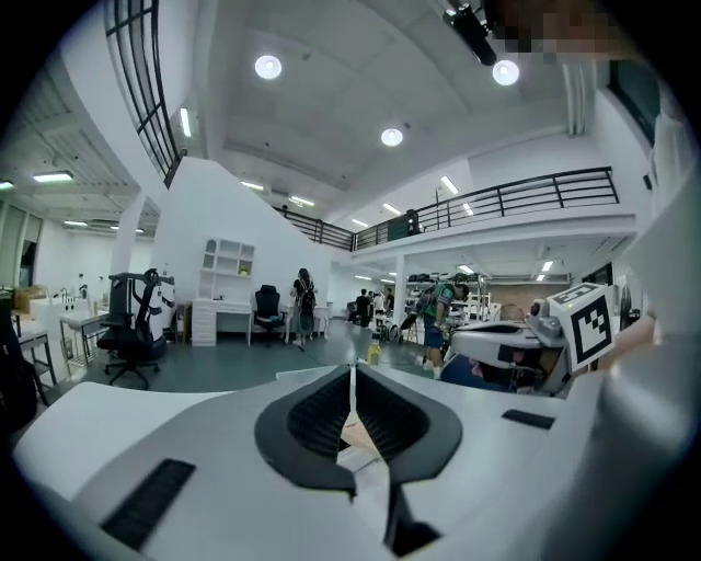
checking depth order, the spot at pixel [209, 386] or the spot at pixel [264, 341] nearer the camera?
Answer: The spot at pixel [209, 386].
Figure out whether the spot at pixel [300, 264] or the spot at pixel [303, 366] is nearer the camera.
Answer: The spot at pixel [303, 366].
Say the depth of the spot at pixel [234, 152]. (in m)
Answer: 4.35 metres.
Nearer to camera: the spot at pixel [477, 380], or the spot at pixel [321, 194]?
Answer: The spot at pixel [477, 380].
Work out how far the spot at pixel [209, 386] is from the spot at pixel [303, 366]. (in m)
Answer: 1.28 metres.
